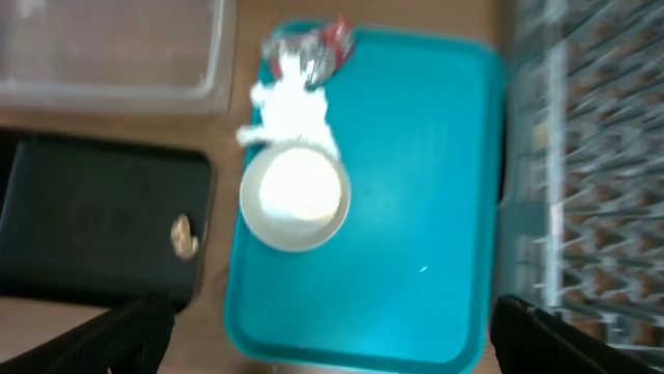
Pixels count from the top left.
1. Where does the brown scrap lie, in millimetres, relative to the point between the gripper's closed fingertips? Use camera axes x right, y up, z forward.
(-169, -21, 285)
